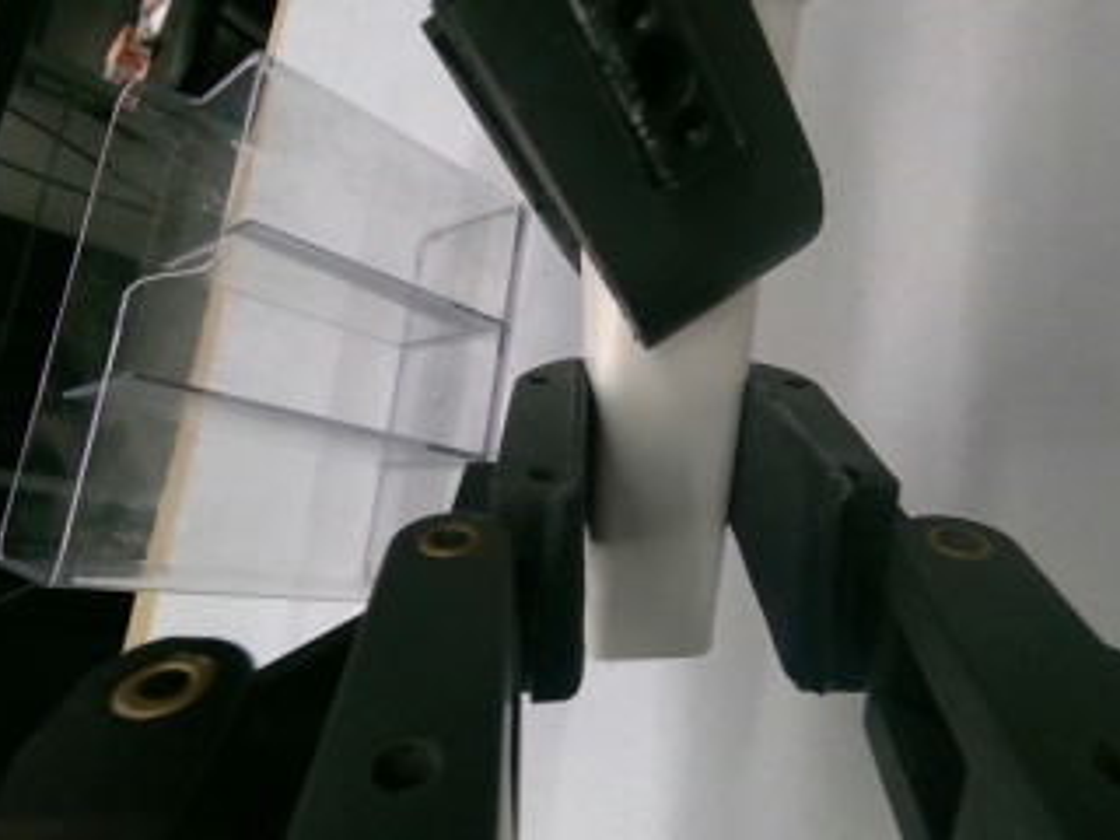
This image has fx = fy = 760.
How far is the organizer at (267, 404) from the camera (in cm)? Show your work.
Actual size ≈ 12.4 cm
Edges: (218, 589), (347, 101)
Size in the image = √((347 - 218)² + (589 - 101)²) = 505 px
Depth = focal length × actual size / size in the image = 760 × 12.4 / 505 = 18.7 cm
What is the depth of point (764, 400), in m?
0.09
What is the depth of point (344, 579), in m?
0.19
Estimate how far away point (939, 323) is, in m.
0.15
